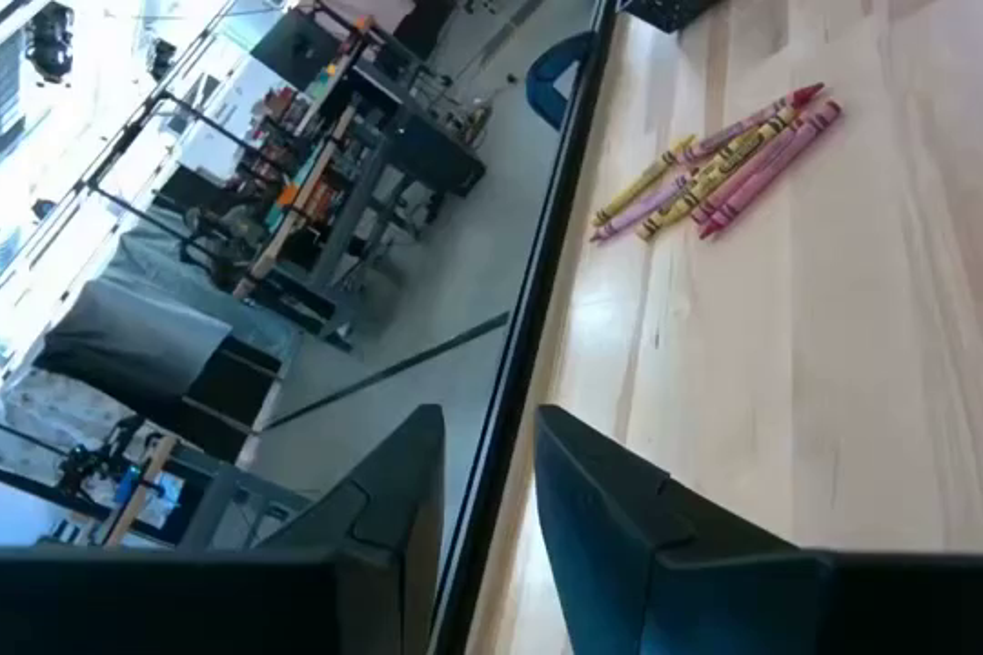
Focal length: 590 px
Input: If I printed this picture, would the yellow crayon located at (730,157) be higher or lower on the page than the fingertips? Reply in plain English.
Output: The yellow crayon located at (730,157) is higher in the picture.
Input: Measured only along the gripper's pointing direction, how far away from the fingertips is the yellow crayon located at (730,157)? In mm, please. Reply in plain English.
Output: The yellow crayon located at (730,157) lies ahead of the gripper tips, along the gripper axis, by 271 millimetres.
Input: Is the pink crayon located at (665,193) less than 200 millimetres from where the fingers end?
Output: no
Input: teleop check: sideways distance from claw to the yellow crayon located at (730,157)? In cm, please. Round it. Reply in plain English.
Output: Lining my fingers up with the yellow crayon located at (730,157) takes a sideways move of 16 centimetres right.
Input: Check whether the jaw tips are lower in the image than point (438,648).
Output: No.
